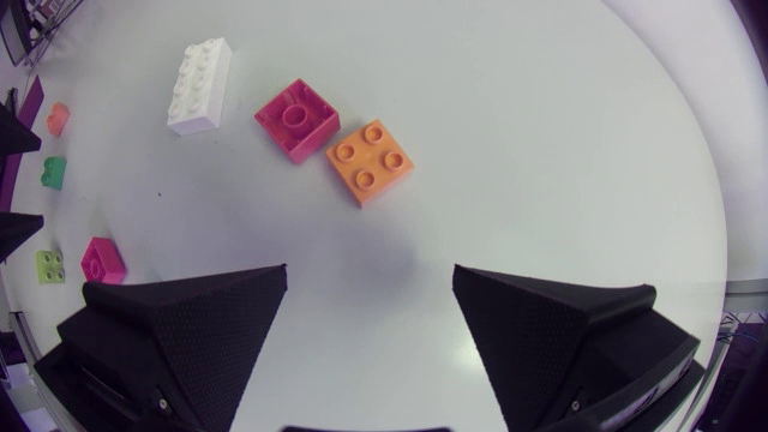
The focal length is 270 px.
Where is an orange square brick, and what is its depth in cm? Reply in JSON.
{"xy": [369, 160], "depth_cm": 12.6}
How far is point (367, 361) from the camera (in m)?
0.129
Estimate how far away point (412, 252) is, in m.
0.139
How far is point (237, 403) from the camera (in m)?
0.064
